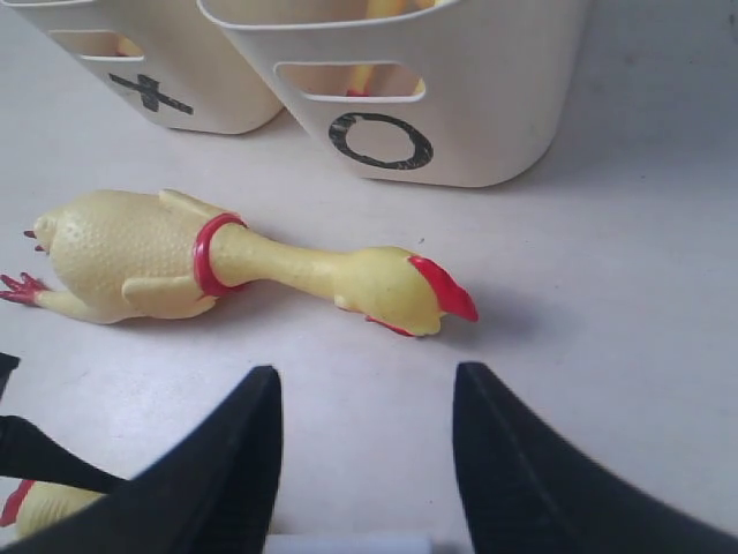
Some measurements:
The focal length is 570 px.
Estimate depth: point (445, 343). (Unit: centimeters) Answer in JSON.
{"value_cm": 31.0}

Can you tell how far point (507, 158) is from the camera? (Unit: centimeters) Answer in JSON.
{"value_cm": 31.6}

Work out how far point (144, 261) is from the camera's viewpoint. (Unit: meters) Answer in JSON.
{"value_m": 0.341}

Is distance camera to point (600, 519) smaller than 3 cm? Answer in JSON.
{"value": false}

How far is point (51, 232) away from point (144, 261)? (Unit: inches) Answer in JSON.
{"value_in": 2.7}

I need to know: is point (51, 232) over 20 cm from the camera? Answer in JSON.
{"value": true}

